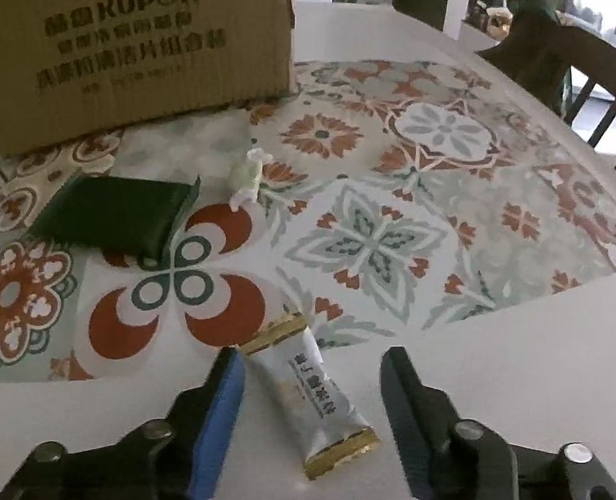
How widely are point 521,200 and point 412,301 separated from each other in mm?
112

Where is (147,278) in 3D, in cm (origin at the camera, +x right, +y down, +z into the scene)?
(-7.1, 1.3, 16.0)

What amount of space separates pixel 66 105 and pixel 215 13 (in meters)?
0.119

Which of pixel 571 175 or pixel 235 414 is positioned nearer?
pixel 235 414

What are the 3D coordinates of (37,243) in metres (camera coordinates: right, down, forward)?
(-0.148, -0.004, 0.174)

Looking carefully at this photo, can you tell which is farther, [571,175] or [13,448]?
[571,175]

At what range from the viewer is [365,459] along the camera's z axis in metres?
0.112

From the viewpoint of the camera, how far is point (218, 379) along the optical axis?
0.098 meters

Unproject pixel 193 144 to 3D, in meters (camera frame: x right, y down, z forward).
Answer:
(-0.074, -0.068, 0.234)

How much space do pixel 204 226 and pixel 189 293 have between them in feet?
0.133

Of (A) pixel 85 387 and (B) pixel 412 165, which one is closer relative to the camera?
(A) pixel 85 387

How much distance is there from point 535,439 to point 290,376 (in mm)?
95

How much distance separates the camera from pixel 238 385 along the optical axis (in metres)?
0.109

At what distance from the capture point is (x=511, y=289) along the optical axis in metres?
0.160

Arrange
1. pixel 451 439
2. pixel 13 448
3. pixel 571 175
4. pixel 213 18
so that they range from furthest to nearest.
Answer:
pixel 571 175, pixel 213 18, pixel 13 448, pixel 451 439

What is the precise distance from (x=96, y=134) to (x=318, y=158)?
0.168 m

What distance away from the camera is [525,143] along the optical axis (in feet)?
0.832

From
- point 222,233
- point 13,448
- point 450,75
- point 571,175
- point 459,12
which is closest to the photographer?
point 13,448

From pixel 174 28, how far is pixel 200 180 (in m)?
0.108

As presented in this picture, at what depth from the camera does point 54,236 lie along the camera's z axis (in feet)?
0.561

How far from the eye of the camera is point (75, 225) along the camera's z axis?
0.561 ft

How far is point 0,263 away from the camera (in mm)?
163

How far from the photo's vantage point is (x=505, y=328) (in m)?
0.146
